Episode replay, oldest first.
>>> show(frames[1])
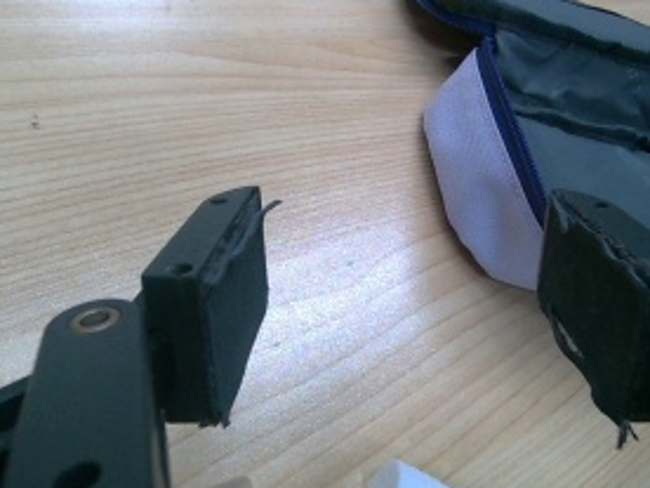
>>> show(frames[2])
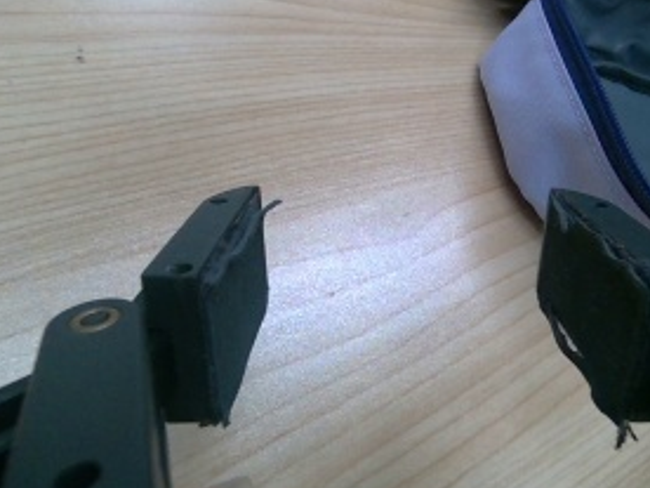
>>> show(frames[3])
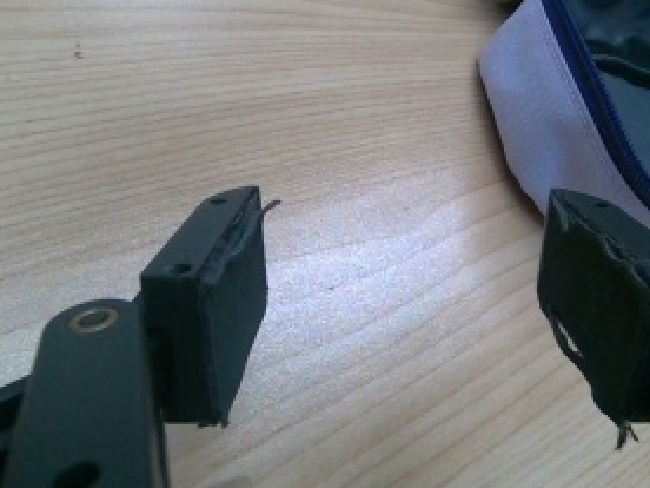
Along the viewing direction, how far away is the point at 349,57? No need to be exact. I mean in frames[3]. Estimated at 19 cm.
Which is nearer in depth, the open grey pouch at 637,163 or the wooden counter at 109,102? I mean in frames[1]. The closer one is the wooden counter.
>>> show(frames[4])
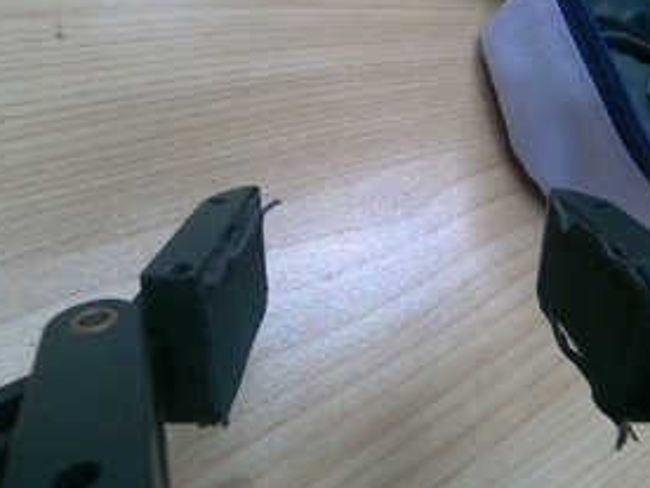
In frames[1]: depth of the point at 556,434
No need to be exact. About 17 cm from the camera.
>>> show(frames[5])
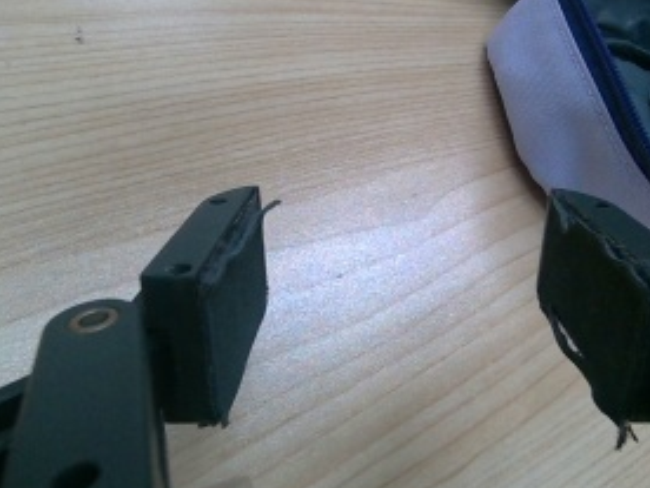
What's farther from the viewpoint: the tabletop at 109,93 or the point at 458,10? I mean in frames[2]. It would be the point at 458,10.
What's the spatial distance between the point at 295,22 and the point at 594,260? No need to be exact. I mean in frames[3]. That's roughly 15 cm.
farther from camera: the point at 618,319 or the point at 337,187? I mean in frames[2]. I'd go with the point at 337,187.
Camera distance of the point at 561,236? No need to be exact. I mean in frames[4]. The camera is 9 cm from the point at 561,236.
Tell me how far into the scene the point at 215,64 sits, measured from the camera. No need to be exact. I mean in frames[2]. 17 cm.
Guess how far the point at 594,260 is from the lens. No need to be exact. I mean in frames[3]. It's roughly 8 cm from the lens.
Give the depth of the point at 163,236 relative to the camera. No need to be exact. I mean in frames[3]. The depth is 14 cm.
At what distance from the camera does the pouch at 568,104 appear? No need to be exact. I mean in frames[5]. About 16 cm from the camera.
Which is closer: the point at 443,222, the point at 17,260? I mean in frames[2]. It looks like the point at 17,260 is nearer.
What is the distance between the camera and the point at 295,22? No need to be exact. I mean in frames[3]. Its depth is about 19 cm.
